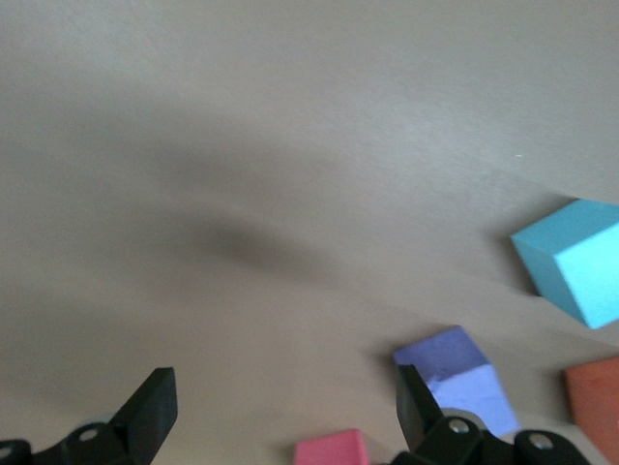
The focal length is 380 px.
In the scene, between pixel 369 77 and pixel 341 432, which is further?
pixel 341 432

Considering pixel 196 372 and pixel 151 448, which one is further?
pixel 196 372

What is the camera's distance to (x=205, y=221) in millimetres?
299

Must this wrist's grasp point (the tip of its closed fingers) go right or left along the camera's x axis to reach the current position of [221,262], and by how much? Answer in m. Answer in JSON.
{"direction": "left", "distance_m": 0.063}

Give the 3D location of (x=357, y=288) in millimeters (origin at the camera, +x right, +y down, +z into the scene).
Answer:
(37, 44, 308)

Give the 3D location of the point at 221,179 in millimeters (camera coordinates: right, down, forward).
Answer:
(-70, -42, 290)

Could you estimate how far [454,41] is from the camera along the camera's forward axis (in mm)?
263

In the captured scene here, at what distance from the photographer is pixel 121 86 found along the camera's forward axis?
27.7 centimetres

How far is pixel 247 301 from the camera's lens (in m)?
0.314

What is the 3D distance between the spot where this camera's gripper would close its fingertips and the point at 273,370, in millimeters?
176

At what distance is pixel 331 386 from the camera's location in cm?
32.9

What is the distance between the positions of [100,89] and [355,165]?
0.200m

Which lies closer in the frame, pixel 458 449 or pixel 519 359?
pixel 458 449

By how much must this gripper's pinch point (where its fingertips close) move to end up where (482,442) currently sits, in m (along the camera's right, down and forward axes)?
(0.056, -0.004, -0.065)

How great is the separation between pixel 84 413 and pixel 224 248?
214mm

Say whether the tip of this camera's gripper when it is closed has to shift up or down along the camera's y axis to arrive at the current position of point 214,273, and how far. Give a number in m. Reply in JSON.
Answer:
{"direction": "up", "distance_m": 0.027}

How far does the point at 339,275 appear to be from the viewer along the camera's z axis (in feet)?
1.002

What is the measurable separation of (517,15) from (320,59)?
0.459ft

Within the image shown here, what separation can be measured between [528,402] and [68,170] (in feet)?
1.417

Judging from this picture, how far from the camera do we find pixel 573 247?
0.236 metres

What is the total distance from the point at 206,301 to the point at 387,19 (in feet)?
0.843

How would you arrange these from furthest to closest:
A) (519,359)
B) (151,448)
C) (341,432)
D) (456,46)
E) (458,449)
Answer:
1. (341,432)
2. (519,359)
3. (456,46)
4. (151,448)
5. (458,449)

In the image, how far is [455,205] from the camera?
0.289 metres

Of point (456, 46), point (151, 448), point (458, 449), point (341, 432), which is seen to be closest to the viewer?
point (458, 449)

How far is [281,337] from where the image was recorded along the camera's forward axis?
32.0 cm

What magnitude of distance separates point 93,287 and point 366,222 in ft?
0.772

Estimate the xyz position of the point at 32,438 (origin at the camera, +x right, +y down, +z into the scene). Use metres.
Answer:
(-0.266, 0.194, 0.354)
